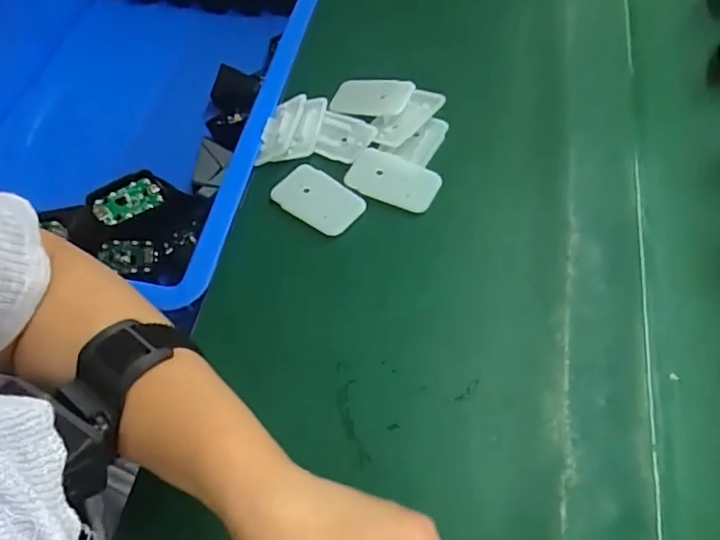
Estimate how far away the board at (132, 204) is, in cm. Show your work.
Endpoints: (95, 216), (160, 186)
Physical size ≈ 7.0 cm
Apparent size = sqrt((160 - 95)^2 + (216 - 186)^2) = 72 px
Focal length ≈ 550 px
Distance from the camera = focal length * physical size / apparent size = 550 * 7.0 / 72 = 53.5 cm
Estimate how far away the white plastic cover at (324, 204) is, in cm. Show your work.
Endpoints: (284, 177), (352, 224)
Physical size ≈ 6.4 cm
Apparent size = sqrt((352 - 284)^2 + (224 - 177)^2) = 83 px
Distance from the camera = focal length * physical size / apparent size = 550 * 6.4 / 83 = 42.4 cm
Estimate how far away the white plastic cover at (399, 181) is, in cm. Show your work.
Endpoints: (351, 164), (434, 197)
Physical size ≈ 7.0 cm
Apparent size = sqrt((434 - 351)^2 + (197 - 164)^2) = 89 px
Distance from the camera = focal length * physical size / apparent size = 550 * 7.0 / 89 = 43.3 cm
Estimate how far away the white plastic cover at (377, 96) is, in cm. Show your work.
Endpoints: (332, 98), (410, 98)
Physical size ≈ 6.6 cm
Apparent size = 410 - 332 = 78 px
Distance from the camera = focal length * physical size / apparent size = 550 * 6.6 / 78 = 46.5 cm
